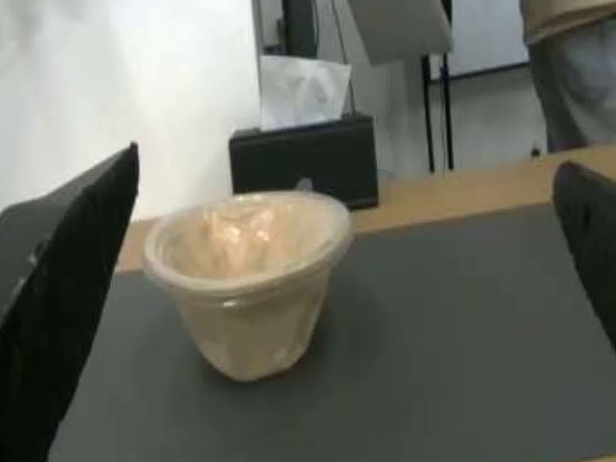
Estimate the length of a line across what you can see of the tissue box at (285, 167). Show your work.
Actual size: about 19.7 cm
Endpoints: (232, 172), (376, 160)
Size in the image = sqrt((376 - 232)^2 + (172 - 160)^2) = 144 px
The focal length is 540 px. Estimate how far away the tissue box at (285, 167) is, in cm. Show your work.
Distance from the camera = focal length * actual size / size in the image = 540 * 19.7 / 144 = 73.9 cm
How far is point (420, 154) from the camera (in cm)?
305.2
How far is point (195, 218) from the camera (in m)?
0.470
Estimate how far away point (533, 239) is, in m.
0.534
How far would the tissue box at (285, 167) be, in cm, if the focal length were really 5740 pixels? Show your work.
Distance from the camera = focal length * actual size / size in the image = 5740 * 19.7 / 144 = 785.3 cm
